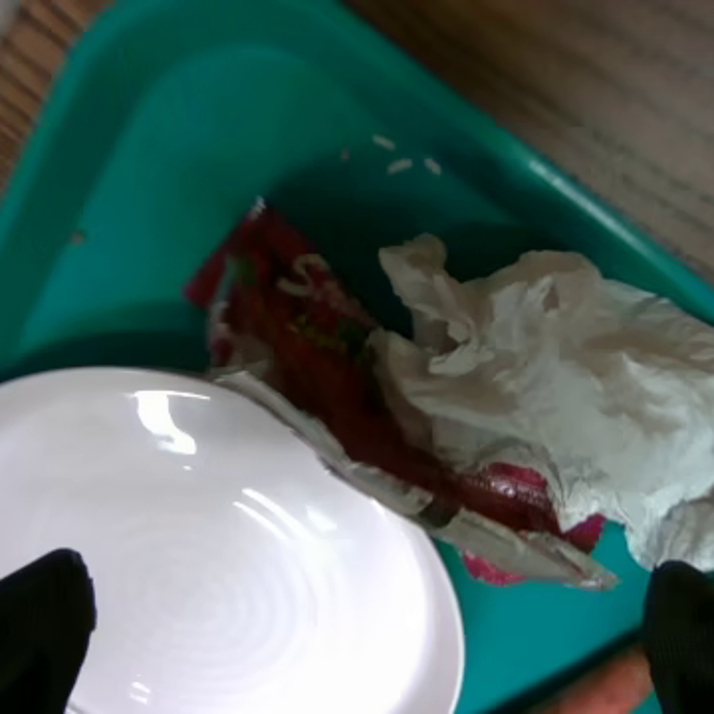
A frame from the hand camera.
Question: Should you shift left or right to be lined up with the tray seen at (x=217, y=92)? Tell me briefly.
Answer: Left, judging by the image.

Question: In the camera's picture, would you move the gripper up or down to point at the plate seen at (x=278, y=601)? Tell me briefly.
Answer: Go down.

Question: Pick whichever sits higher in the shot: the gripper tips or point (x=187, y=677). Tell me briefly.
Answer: In the shot, the gripper tips appear higher than point (x=187, y=677).

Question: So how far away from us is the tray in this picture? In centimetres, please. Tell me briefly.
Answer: I'd estimate 16.1 centimeters.

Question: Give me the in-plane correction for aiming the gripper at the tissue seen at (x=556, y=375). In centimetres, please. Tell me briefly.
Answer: Move the gripper 4.1 centimeters right and 0.7 centimeters up.

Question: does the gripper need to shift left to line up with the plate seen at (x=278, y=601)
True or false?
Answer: true

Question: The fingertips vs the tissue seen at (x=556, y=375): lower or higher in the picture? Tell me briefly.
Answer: In the picture, the fingertips appear lower than the tissue seen at (x=556, y=375).

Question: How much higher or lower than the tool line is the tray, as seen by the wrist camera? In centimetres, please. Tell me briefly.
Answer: Jog 6.1 centimeters up.

